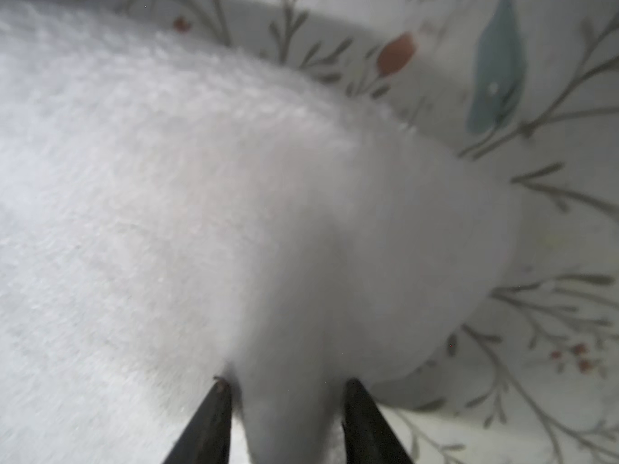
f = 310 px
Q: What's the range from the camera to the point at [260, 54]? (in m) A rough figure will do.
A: 0.07 metres
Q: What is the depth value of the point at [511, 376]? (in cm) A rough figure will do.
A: 10 centimetres
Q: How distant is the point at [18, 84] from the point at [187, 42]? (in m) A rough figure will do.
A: 0.04 metres
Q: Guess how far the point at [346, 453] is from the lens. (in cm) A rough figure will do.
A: 9 centimetres
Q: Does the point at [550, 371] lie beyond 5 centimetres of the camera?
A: Yes
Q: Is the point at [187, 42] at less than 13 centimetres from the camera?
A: Yes
